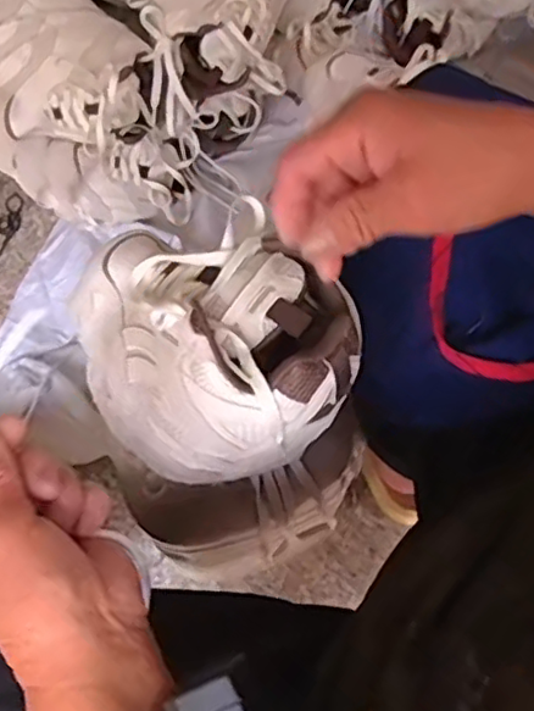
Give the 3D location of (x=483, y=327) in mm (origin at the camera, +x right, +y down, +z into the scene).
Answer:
(130, -17, 439)

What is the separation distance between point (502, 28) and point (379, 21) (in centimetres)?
21.6

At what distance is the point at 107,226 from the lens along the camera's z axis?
0.93 meters

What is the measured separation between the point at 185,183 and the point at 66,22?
0.783 ft

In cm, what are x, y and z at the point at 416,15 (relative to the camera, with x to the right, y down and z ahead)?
(18.9, -43.3, 90.8)

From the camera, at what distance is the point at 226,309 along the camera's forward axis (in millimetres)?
419

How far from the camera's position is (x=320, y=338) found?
15.52 inches

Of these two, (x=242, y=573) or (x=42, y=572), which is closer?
(x=42, y=572)

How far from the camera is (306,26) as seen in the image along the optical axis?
91.1 cm

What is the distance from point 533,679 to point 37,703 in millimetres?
187

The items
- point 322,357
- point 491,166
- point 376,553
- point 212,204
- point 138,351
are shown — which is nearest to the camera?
point 491,166

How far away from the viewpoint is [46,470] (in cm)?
33.1

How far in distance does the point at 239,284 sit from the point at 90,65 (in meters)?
0.45

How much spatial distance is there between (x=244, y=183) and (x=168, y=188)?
0.11m

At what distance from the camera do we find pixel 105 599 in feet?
1.00

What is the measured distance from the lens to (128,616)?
31.1 centimetres

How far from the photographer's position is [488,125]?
11.40 inches

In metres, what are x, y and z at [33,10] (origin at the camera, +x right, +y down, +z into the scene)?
(-0.257, -0.381, 0.760)

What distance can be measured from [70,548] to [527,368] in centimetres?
27.2

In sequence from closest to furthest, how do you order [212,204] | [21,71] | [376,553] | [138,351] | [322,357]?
1. [322,357]
2. [138,351]
3. [21,71]
4. [376,553]
5. [212,204]

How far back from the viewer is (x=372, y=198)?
29.9 centimetres

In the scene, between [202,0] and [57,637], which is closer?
[57,637]
